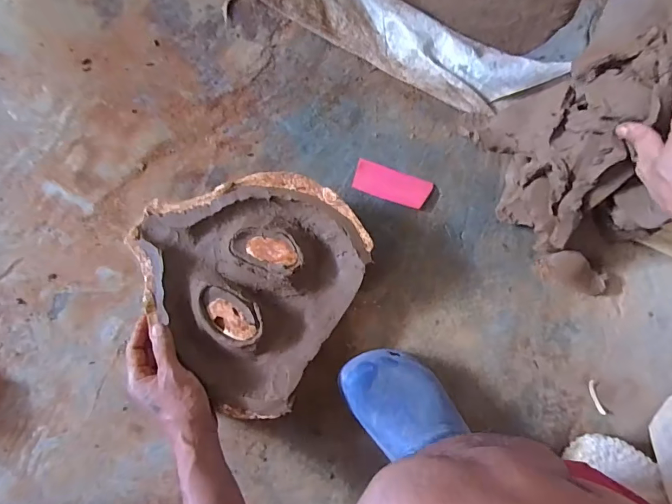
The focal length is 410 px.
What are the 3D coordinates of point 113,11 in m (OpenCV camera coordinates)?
(-0.311, -0.336, 0.567)

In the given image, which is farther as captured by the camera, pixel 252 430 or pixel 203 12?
pixel 203 12

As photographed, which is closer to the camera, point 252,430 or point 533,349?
point 252,430

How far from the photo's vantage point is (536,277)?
23.45 inches

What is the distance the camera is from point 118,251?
0.526 metres

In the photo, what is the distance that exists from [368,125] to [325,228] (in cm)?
18.4

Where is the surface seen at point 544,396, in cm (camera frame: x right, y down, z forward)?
(28.4, 19.8, 57.4)

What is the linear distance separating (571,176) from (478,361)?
26.4 centimetres

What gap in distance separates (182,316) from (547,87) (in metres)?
0.597

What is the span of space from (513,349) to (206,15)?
2.104 ft

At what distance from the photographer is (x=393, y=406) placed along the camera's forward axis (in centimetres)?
49.3

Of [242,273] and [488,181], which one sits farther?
[488,181]

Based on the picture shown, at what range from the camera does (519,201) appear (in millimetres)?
569

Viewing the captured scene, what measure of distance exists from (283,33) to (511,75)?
33.9 cm

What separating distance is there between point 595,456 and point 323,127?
558 mm

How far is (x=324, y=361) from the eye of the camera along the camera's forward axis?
21.69 inches

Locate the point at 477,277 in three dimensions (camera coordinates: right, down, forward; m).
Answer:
(0.198, 0.036, 0.586)

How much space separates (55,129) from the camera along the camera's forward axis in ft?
1.741

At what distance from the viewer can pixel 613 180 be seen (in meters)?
0.499

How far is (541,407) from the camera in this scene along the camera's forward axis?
1.875ft

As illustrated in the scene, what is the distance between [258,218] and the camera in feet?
1.686
